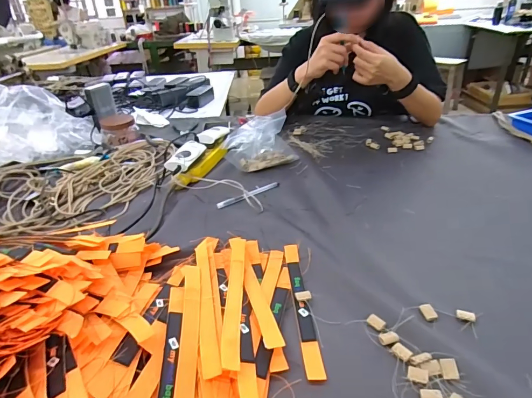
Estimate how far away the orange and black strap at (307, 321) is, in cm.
47.0
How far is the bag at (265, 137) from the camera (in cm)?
80.2
